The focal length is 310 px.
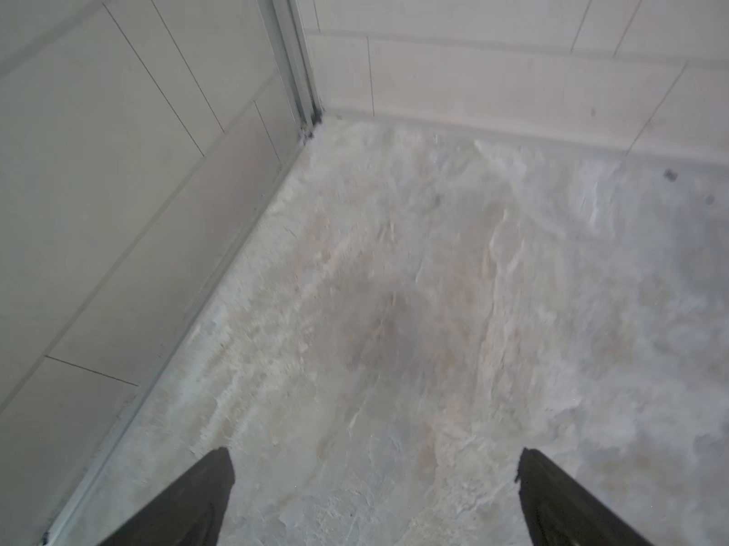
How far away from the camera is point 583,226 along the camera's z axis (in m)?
0.263

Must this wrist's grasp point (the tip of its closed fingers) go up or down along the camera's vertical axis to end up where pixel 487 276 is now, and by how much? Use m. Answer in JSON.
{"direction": "up", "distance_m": 0.049}

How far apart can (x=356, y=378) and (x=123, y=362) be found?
0.669ft

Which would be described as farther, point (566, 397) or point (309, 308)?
point (309, 308)

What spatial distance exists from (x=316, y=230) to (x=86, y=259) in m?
0.172

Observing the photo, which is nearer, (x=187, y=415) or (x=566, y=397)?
(x=566, y=397)

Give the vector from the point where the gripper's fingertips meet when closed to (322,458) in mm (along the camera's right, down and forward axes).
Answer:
(-32, 65, 114)

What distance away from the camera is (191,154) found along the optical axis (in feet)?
0.983

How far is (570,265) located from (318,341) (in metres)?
0.215

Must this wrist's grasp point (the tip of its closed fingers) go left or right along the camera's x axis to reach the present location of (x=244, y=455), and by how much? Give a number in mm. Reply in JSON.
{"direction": "left", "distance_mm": 87}

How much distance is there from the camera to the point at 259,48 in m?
0.347

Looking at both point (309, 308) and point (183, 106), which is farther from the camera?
point (183, 106)

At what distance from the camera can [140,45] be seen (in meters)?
0.241

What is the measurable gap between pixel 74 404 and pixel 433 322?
281 millimetres

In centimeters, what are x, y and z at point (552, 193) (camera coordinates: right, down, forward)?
(18.2, -7.2, 28.6)

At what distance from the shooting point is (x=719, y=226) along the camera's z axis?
0.802ft

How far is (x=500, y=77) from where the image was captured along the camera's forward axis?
1.086 feet

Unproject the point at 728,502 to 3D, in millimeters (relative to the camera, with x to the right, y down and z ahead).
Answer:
(213, 125, 163)

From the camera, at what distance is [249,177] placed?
37.0 centimetres

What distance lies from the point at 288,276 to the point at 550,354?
0.720 feet

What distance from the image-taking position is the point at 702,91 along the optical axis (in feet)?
0.891

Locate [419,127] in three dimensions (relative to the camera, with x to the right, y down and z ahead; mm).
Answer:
(64, -155, 350)

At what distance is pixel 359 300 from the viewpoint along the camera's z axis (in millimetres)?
257

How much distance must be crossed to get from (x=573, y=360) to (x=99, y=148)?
1.205 feet

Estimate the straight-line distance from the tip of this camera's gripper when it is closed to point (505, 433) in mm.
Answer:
145
